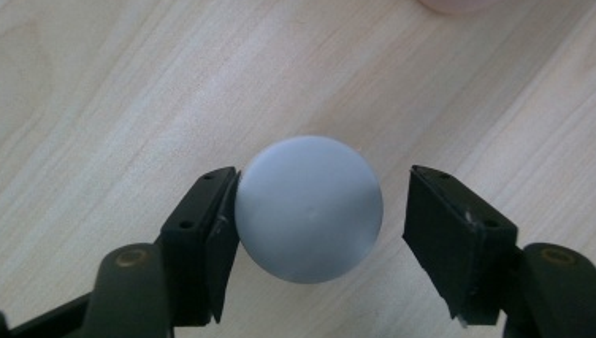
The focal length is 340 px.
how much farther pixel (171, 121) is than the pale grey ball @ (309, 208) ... 4.7 centimeters
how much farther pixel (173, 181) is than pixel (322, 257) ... 4.8 centimeters
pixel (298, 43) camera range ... 14.1 centimeters
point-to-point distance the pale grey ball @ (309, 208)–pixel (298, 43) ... 8.0 centimeters
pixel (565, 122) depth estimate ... 15.7 centimeters
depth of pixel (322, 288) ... 15.0 centimeters
